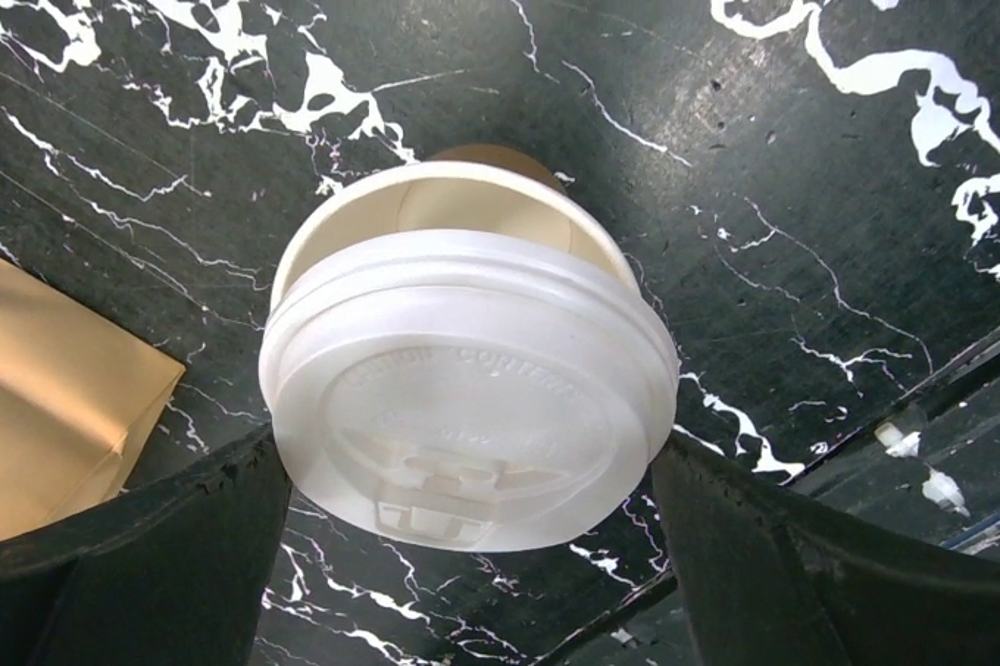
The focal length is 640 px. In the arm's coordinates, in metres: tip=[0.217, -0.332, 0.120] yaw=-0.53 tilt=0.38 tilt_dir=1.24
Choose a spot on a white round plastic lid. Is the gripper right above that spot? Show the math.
White round plastic lid: at (469, 405)
Spot straight below the gripper: (471, 434)
Error right in the picture ≈ 0.002 m
Error up in the picture ≈ 0.024 m
Picture right, in the arm's axes = (cos(yaw), sin(yaw)) = (cos(-0.53), sin(-0.53)) = (0.863, -0.506)
Picture up, in the arm's axes = (-sin(yaw), cos(yaw)) = (0.506, 0.863)
Move = error right × picture right + error up × picture up = 0.002 × (0.863, -0.506) + 0.024 × (0.506, 0.863) = (0.014, 0.020) m
Target = tip + move = (0.217, -0.332) + (0.014, 0.020) = (0.231, -0.312) m
Length of the move = √(0.014² + 0.020²) = 0.024 m
Lined up (within 0.02 m)? 0.024 ≥ 0.02, so no
